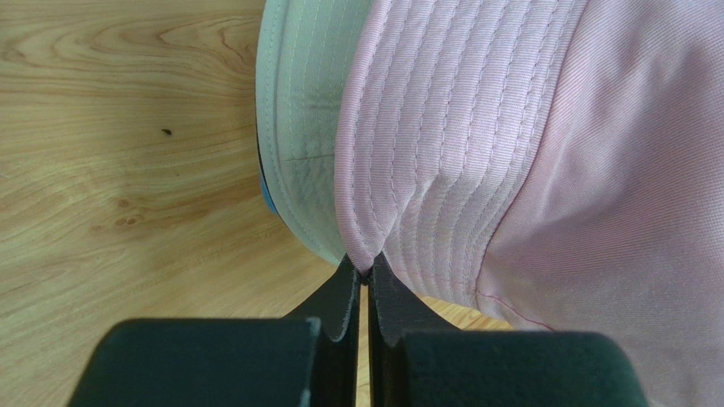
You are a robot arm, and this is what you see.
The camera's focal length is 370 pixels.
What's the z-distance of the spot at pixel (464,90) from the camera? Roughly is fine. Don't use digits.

One hundred eighteen millimetres

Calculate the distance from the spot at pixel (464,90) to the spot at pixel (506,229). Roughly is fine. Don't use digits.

Fifty-three millimetres

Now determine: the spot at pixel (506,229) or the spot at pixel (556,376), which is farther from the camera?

The spot at pixel (506,229)

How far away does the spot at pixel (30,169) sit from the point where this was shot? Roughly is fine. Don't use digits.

One hundred ninety-three millimetres

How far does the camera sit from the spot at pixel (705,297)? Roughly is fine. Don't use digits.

One hundred six millimetres

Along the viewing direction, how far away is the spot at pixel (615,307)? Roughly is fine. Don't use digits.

One hundred twenty-one millimetres

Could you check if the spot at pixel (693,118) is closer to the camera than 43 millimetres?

Nope

